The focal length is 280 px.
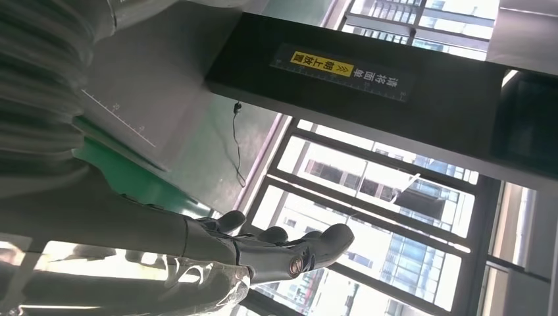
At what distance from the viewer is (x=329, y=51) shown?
1.268ft
